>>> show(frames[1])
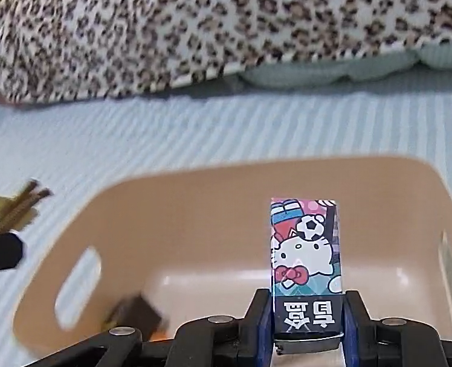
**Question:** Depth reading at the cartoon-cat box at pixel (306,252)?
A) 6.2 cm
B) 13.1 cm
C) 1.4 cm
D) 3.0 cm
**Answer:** B

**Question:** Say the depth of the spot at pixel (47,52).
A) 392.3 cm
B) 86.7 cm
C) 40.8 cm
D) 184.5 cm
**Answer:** B

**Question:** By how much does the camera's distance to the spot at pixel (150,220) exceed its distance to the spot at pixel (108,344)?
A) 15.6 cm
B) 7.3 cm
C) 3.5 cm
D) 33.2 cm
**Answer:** D

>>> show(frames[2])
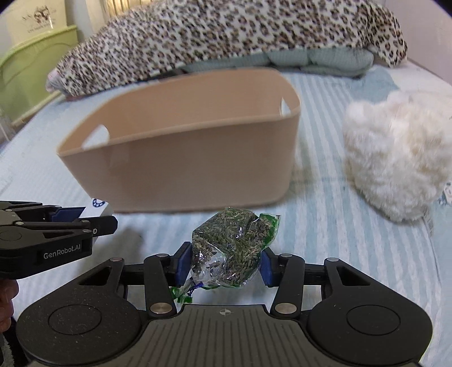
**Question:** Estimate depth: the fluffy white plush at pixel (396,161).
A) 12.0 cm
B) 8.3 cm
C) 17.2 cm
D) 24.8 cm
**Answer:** C

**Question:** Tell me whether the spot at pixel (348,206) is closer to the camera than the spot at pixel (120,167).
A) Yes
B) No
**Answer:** B

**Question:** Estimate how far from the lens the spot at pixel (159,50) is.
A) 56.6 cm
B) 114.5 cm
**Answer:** A

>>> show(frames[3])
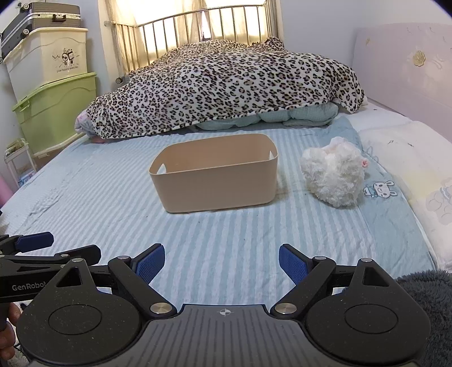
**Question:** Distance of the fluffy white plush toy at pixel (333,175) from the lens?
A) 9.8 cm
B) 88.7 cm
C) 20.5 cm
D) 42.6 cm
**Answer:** D

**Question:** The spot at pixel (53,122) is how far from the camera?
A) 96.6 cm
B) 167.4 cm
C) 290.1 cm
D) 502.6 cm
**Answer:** A

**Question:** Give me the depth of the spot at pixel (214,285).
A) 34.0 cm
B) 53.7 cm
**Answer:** A

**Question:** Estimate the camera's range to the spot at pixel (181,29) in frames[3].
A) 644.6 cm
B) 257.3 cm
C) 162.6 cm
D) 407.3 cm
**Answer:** C

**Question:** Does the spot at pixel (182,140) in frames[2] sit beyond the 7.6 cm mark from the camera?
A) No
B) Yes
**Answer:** B

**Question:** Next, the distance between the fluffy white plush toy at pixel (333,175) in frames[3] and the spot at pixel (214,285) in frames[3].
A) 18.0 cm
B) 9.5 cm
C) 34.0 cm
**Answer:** C

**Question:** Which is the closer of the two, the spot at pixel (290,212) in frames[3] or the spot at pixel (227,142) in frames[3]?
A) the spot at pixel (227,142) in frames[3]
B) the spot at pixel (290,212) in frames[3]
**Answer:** B

